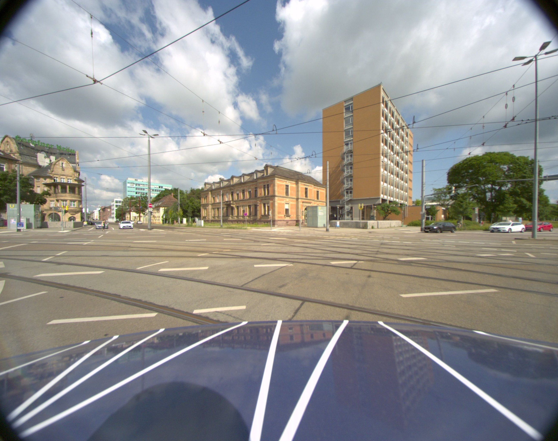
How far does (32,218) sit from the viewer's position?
33061 mm

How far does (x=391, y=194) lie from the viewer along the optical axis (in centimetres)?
6075

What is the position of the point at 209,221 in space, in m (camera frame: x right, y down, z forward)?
(-22.48, -0.43, 62.24)

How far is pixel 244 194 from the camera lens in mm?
51051

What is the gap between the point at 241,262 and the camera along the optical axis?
783 centimetres

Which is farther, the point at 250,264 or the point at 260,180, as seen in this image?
the point at 260,180

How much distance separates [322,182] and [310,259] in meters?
59.5

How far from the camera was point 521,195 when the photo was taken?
46.1 metres

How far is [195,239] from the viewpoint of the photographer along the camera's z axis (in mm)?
15850

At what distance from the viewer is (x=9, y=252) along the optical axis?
10.3 meters

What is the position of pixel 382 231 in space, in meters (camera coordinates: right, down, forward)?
(16.00, 1.39, 30.52)

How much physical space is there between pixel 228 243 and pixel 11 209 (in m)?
55.5

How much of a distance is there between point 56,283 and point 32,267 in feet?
11.4

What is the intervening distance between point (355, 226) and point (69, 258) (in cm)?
3551

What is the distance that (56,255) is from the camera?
9.51 m

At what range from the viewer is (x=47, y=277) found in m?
5.88

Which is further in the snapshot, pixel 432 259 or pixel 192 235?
pixel 192 235

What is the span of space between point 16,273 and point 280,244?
10529 millimetres

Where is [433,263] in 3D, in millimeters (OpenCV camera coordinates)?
(6256, 1654, 7979)

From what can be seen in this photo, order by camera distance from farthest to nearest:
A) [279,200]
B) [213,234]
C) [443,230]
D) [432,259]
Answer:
[279,200]
[443,230]
[213,234]
[432,259]

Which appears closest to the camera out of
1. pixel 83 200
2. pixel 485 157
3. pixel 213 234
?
pixel 213 234

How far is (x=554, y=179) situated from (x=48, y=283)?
3582 cm
